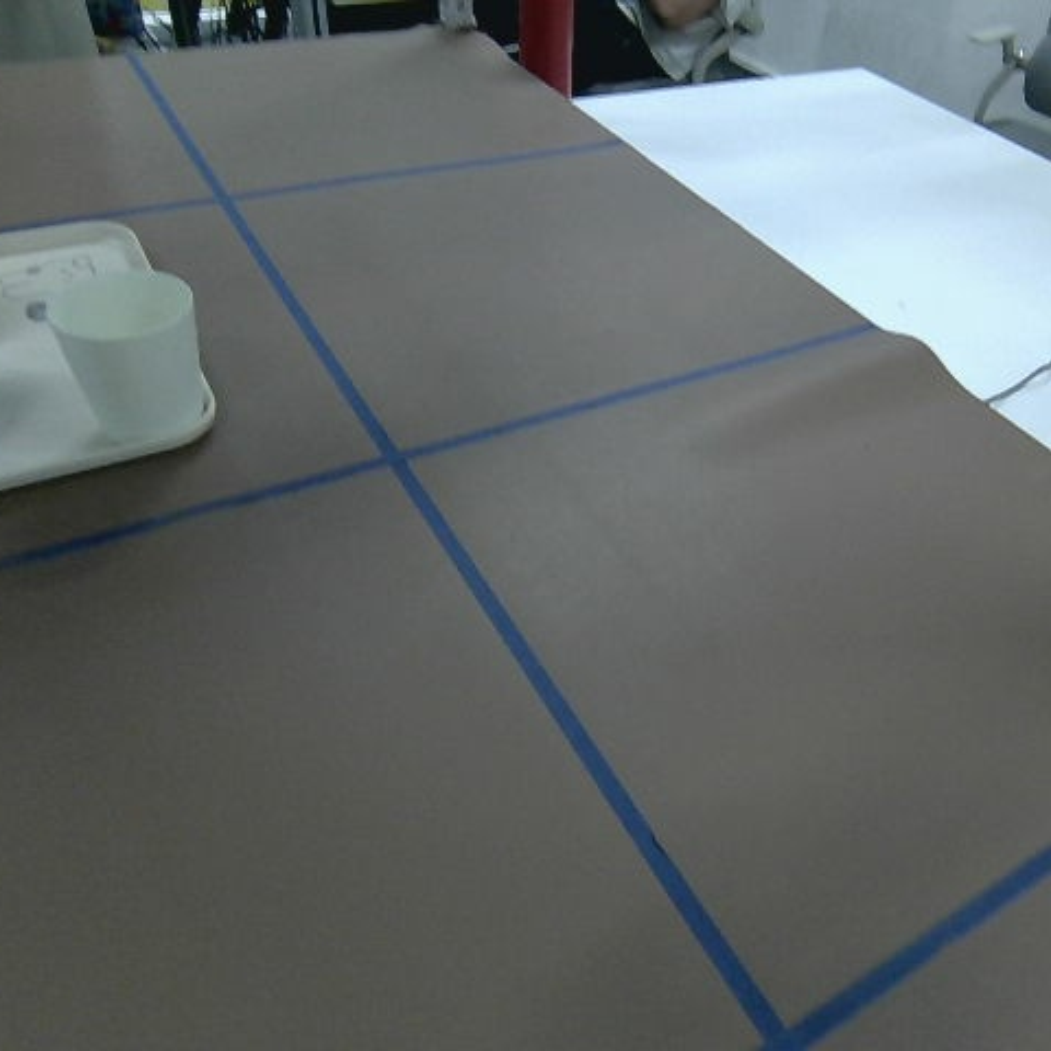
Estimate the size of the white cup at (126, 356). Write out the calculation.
Physical size ~ 9.6 cm
Opposite edges: (114, 275), (139, 437)
Apparent size = sqrt((139 - 114)**2 + (437 - 275)**2) = 164 px
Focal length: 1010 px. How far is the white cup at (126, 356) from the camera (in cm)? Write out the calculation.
Distance = focal length * physical size / apparent size = 1010 * 9.6 / 164 = 59.1 cm
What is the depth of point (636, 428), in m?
0.674
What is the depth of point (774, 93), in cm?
153.3
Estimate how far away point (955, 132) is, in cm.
148.3
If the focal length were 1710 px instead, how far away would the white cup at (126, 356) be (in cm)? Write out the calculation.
Distance = focal length * physical size / apparent size = 1710 * 9.6 / 164 = 100.1 cm
